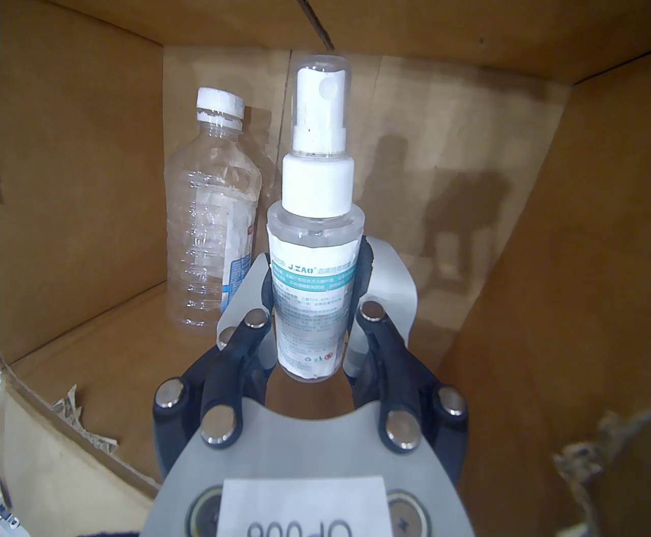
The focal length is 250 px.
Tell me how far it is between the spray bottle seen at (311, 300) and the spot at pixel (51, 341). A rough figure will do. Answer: 21 centimeters
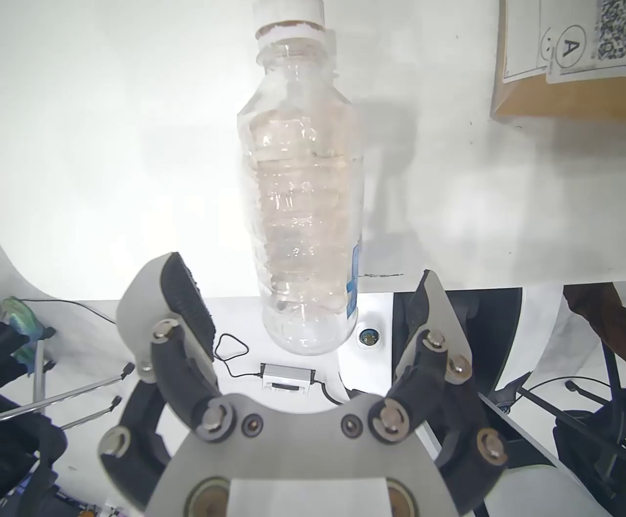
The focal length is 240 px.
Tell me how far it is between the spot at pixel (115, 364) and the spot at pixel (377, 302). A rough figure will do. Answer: 158 centimeters
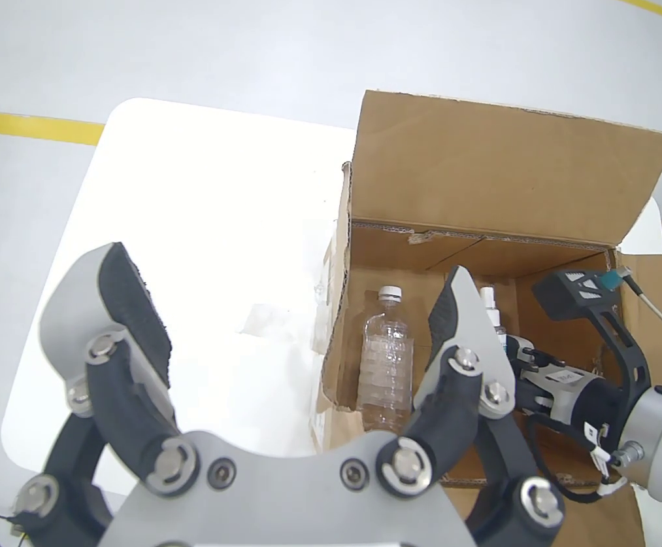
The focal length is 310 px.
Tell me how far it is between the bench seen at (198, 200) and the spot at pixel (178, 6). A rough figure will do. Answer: 142 centimeters
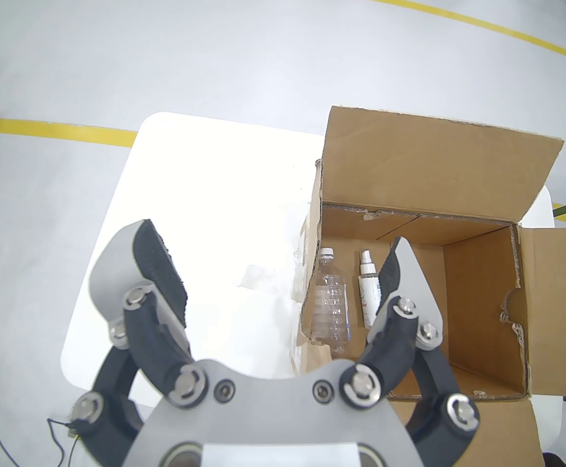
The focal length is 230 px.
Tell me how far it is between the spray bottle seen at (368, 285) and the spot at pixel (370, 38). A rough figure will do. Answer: 171 centimeters
